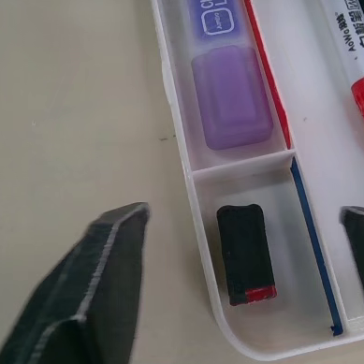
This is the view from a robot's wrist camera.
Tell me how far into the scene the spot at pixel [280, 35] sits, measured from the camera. 150 mm
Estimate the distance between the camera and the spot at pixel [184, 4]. 159 mm
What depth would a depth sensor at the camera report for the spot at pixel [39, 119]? 153 mm
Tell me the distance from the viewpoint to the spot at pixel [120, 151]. 145 mm
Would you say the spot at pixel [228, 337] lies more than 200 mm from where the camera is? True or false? false
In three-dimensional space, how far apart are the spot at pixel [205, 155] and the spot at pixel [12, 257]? 79 mm
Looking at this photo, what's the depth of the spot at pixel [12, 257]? 138 mm
